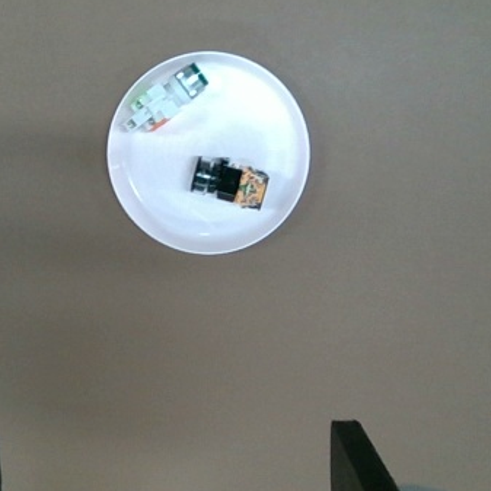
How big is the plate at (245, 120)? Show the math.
Physical span ≈ 18.4 cm
Edge pixels: (136, 224), (279, 82)
Apparent span = sqrt((279 - 136)^2 + (224 - 82)^2) = 202 px
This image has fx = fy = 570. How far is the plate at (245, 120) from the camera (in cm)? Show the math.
Distance from the camera = focal length * physical span / apparent span = 570 * 18.4 / 202 = 51.9 cm
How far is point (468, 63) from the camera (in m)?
0.50
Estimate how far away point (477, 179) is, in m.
0.52
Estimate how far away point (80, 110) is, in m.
0.53
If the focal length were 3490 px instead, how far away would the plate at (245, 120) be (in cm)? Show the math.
Distance from the camera = focal length * physical span / apparent span = 3490 * 18.4 / 202 = 317.9 cm
